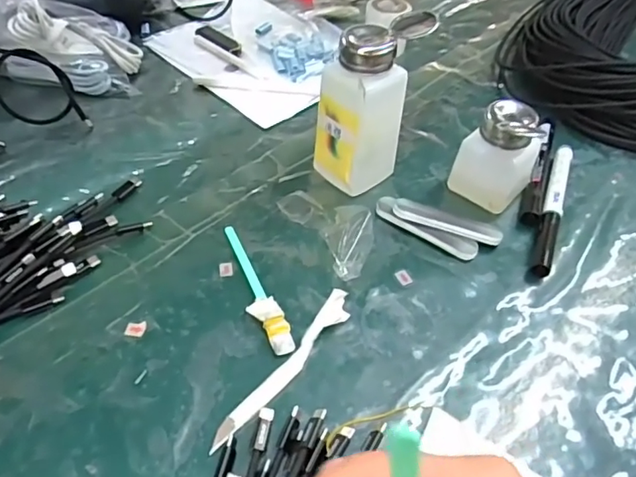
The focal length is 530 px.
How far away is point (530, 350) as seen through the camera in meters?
0.35

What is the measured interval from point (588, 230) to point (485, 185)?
94 millimetres

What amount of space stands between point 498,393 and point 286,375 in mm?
133

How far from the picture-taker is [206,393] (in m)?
0.32

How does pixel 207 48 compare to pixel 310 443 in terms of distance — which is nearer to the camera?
pixel 310 443

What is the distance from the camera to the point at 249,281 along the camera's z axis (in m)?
0.38

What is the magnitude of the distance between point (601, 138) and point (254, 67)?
0.36m

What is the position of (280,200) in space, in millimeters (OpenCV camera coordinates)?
(-31, -31, 434)

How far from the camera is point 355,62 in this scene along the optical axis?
37.7 centimetres

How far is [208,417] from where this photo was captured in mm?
313

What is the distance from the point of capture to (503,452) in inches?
11.98

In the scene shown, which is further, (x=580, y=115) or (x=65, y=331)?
(x=580, y=115)

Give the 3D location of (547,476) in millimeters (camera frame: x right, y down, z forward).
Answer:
(129, 134, 297)

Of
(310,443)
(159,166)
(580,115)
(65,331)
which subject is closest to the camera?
(310,443)

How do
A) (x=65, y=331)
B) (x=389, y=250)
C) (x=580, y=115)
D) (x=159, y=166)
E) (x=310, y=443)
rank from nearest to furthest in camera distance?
(x=310, y=443), (x=65, y=331), (x=389, y=250), (x=159, y=166), (x=580, y=115)

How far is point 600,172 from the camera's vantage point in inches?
19.02

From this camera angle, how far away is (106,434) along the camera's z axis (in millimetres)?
302

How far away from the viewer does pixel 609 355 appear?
0.35m

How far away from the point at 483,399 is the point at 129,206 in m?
0.30

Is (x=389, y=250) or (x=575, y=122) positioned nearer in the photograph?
(x=389, y=250)

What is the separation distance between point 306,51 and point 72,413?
43.3 cm

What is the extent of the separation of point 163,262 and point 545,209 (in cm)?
30.5

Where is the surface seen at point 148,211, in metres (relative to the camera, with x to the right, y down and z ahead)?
(-0.136, -0.021, 0.423)
